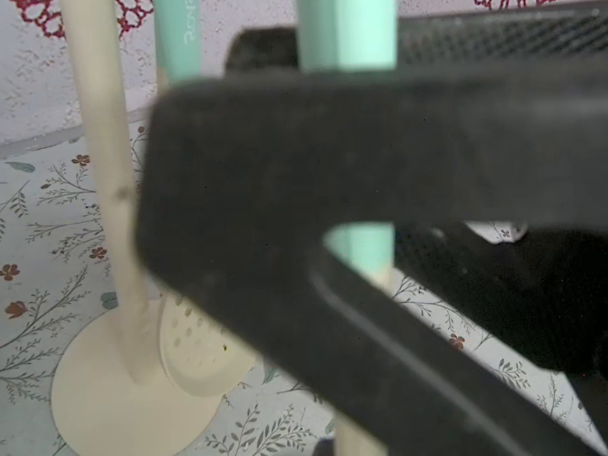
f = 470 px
the spot at pixel (19,239) vs the spot at pixel (347,439) closest	the spot at pixel (347,439)
real distance the spot at pixel (88,5) to the spot at pixel (46,285)	0.374 meters
which nearer the spot at pixel (88,5) vs the spot at pixel (35,296)	the spot at pixel (88,5)
sensor-to-spot at pixel (35,396) distance	0.422 meters
the spot at pixel (132,373) z distance from camera	0.426 meters
depth of the spot at pixel (46,285)	0.479 meters
